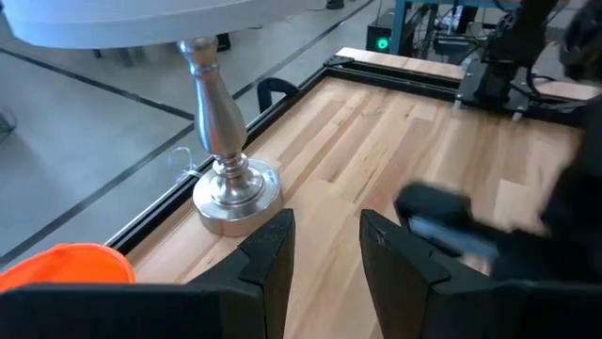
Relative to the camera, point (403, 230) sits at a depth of 0.085 meters.
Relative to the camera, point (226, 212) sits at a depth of 0.410 meters.
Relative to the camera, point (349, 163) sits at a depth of 0.518 meters.
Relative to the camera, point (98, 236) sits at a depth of 1.560 meters.
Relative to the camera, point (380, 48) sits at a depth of 2.108 meters.
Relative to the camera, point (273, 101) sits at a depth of 0.700 meters.
